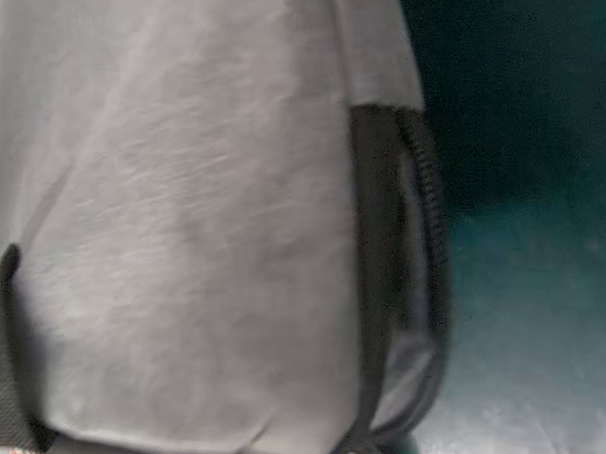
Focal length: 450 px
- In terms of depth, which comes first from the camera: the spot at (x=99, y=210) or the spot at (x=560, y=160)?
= spot at (x=99, y=210)
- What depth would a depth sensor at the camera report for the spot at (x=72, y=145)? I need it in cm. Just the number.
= 12.3
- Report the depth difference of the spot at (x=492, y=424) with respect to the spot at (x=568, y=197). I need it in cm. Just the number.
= 2.1
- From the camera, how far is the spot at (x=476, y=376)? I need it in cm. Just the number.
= 15.6
